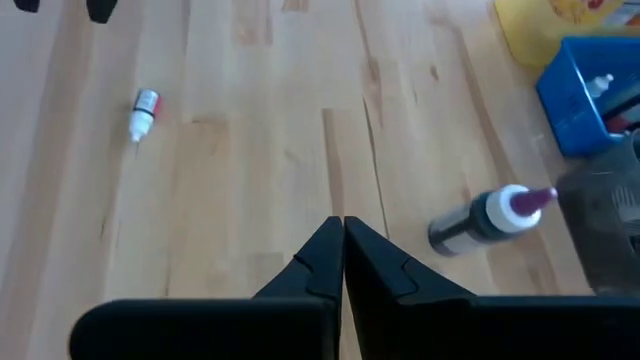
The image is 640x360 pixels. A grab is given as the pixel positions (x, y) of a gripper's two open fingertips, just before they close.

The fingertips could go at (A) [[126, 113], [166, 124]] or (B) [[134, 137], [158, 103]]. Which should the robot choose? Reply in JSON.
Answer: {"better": "A", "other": "too_narrow"}

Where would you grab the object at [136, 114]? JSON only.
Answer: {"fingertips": [[125, 116], [167, 123]]}

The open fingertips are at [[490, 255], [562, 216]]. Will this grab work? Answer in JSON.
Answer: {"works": false, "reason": "slips"}

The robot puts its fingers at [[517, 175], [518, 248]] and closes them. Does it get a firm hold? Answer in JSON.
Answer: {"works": true}

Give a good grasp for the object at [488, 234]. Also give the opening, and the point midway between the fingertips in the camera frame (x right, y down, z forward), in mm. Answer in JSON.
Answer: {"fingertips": [[482, 158], [543, 267]], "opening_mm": 73, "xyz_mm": [120, 19, 199]}

